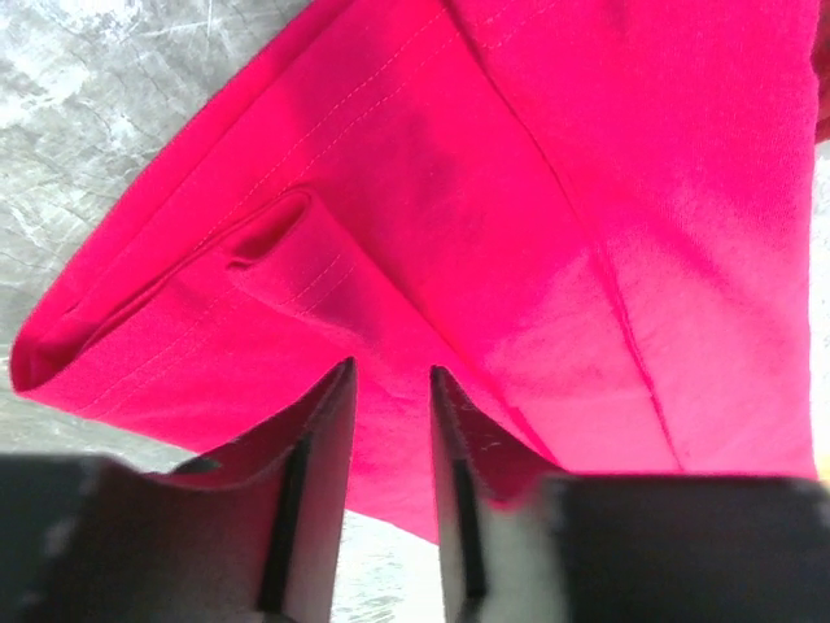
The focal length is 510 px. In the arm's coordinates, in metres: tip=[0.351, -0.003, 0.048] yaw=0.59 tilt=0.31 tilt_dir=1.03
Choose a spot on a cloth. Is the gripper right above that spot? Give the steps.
Cloth: at (540, 197)
Where the gripper would land: (375, 321)
Error right in the image ≈ 0.057 m
Error up in the image ≈ 0.033 m
Image right, in the arm's axes = (cos(yaw), sin(yaw)) = (cos(0.59), sin(0.59)) = (0.831, 0.556)
Image up, in the arm's axes = (-sin(yaw), cos(yaw)) = (-0.556, 0.831)
Move = error right · image right + error up · image up = 0.057 · (0.831, 0.556) + 0.033 · (-0.556, 0.831) = (0.029, 0.059) m
Target = tip + move = (0.351, -0.003) + (0.029, 0.059) = (0.380, 0.056) m
Length of the move = √(0.029² + 0.059²) = 0.066 m
Lined up (within 0.02 m)? 0.066 ≥ 0.02, so no
